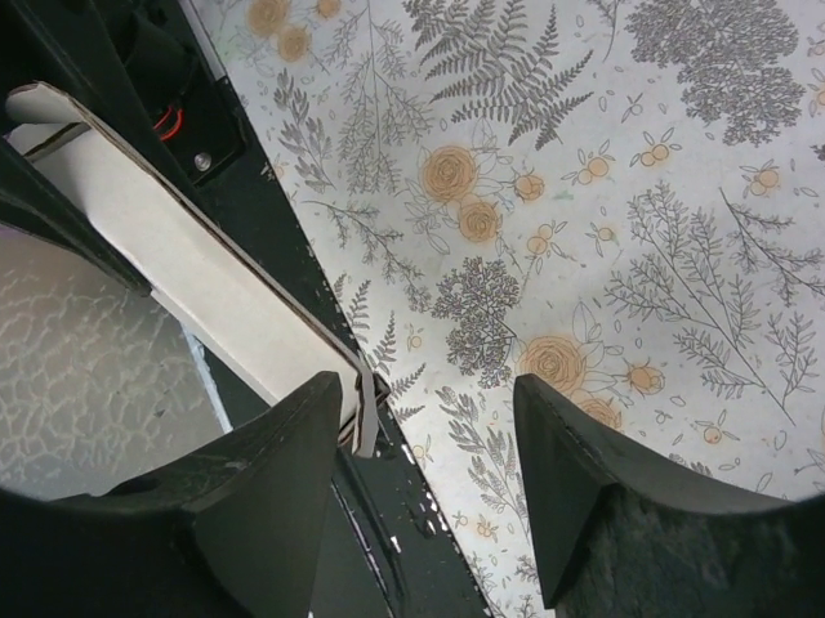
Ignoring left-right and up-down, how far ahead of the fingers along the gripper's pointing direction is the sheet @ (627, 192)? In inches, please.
7.7 in from the fingertips.
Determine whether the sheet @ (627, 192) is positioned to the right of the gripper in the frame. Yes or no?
yes
